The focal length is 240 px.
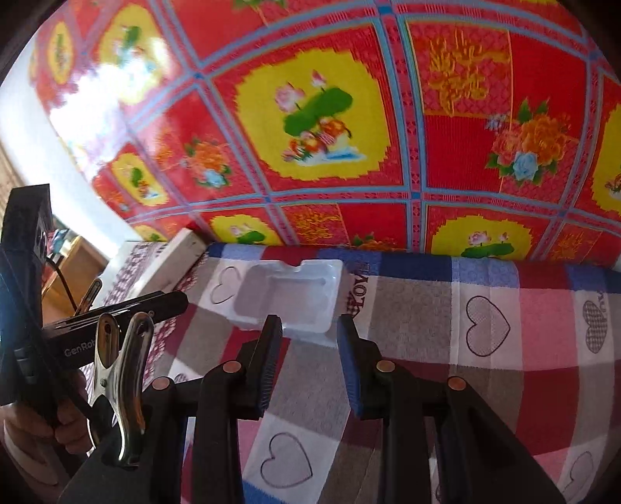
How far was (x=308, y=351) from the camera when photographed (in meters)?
0.206

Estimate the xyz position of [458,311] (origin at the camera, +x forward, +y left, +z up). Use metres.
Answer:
(0.177, -0.129, -0.046)

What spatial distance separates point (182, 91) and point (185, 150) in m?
0.072

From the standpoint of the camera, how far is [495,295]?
0.554 ft

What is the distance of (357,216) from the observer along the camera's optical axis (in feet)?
0.728

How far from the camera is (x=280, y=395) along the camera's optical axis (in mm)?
187

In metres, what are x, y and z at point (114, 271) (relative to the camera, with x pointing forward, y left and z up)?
(0.469, 0.518, -0.031)

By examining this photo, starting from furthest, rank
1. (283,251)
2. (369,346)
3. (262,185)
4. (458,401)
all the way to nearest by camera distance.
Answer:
1. (283,251)
2. (262,185)
3. (369,346)
4. (458,401)

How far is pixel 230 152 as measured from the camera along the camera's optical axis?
20.0 cm

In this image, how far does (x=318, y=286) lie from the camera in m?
0.240

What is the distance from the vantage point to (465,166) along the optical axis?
0.138 metres

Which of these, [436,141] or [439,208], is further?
[439,208]

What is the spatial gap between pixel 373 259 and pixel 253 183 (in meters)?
0.145

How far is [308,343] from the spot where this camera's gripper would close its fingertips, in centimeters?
9.1

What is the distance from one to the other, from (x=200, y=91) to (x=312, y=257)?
208 mm

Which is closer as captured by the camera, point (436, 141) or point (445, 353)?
point (436, 141)

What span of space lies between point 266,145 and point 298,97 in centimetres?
5.5

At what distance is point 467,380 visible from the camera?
141 mm

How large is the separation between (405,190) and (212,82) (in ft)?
0.590

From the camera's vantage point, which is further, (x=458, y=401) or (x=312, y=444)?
(x=312, y=444)

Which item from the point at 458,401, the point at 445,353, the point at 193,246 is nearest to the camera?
the point at 458,401

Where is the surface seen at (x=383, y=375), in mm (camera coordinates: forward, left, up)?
(71, -24, -39)

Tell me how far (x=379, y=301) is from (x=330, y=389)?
90mm

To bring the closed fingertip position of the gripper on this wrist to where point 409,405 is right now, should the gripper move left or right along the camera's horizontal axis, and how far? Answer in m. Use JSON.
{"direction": "right", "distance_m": 0.028}

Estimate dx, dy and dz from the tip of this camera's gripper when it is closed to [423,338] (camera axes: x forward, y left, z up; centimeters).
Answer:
(4.7, -9.3, -3.0)

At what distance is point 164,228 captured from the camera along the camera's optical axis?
1.269 feet

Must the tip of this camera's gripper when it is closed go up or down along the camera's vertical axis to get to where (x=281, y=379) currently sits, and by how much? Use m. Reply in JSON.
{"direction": "down", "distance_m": 0.072}
